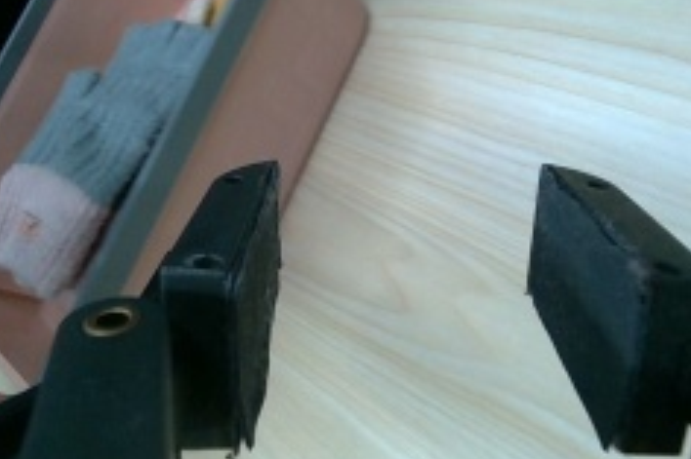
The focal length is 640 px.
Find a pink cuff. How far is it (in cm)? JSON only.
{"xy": [42, 223], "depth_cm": 30.1}
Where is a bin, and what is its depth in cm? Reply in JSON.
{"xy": [303, 48], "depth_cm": 30.2}
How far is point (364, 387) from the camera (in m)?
0.26
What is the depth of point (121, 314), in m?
0.07
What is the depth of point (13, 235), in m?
0.31
